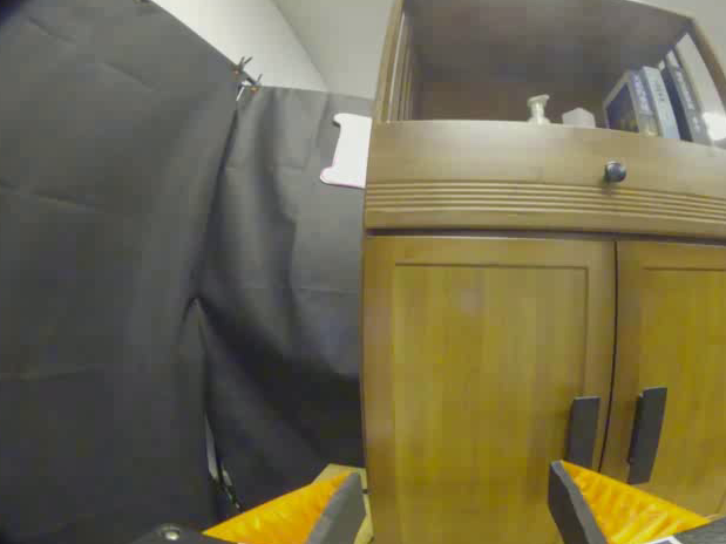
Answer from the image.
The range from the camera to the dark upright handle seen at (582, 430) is 236mm.
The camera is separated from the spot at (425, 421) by 280mm.
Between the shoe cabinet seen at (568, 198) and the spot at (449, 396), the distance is 208mm.
